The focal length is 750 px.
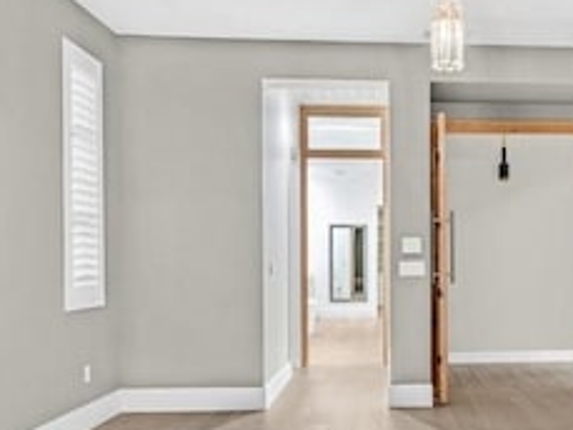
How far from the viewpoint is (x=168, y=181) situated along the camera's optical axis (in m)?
6.11

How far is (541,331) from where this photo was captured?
834cm

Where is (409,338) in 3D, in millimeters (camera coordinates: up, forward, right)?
(-983, 5855, 981)

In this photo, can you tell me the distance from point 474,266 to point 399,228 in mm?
2934

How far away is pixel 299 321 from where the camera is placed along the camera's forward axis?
8.25 meters

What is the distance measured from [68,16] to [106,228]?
1471 millimetres

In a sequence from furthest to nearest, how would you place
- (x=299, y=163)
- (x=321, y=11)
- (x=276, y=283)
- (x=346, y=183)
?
1. (x=346, y=183)
2. (x=299, y=163)
3. (x=276, y=283)
4. (x=321, y=11)

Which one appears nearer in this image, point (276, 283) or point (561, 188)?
point (276, 283)

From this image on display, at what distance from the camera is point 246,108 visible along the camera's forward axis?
609 cm

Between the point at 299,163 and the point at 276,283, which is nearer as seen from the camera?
the point at 276,283

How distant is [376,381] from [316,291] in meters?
7.53

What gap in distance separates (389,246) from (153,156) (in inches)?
75.4

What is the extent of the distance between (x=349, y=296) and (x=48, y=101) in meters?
10.9

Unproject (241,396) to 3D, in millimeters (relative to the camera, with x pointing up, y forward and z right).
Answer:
(-1408, 5946, -313)

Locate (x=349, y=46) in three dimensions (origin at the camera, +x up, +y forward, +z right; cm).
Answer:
(132, 602, 52)

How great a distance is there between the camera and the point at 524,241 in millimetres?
8453

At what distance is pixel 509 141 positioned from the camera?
848 centimetres

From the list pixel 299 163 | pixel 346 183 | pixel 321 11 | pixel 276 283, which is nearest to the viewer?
pixel 321 11

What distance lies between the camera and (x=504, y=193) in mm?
8532

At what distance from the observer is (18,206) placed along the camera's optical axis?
4587mm

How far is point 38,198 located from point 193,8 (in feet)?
5.44

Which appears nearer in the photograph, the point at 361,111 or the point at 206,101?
the point at 206,101

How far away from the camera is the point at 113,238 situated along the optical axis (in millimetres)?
5996
